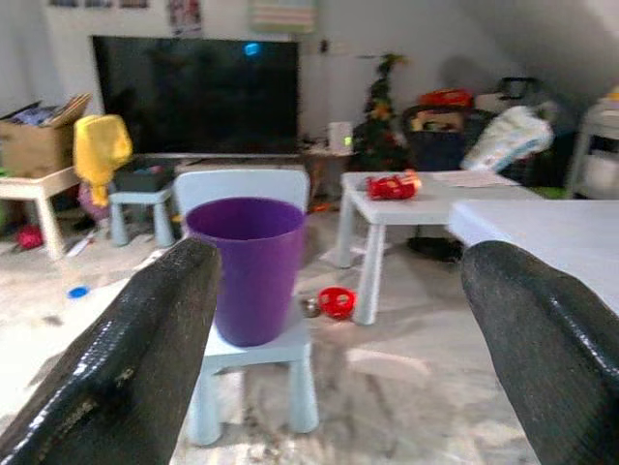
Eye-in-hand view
Range to the spot at pixel (593, 335)?
[A] 0.086 meters [B] 0.121 meters [C] 0.061 meters
Answer: [C]
What's the camera's distance to the spot at pixel (179, 304)?
[A] 0.030 meters [B] 0.071 meters [C] 0.046 meters
Answer: [B]
Now find how far the spot at pixel (250, 254) is from the spot at pixel (179, 304).
[A] 0.367 meters [B] 0.762 meters
Answer: [B]
Tell me how far into the scene the spot at pixel (369, 193) sits, measured from the camera.
[A] 1.430 meters [B] 0.877 meters
Answer: [A]
i need the depth for the spot at pixel (389, 424)
[A] 0.383 meters [B] 0.542 meters [C] 1.083 meters [D] 0.766 meters
Answer: [C]
camera to the spot at pixel (549, 423) longer than camera to the spot at pixel (259, 376)?
[A] Yes [B] No
Answer: [B]
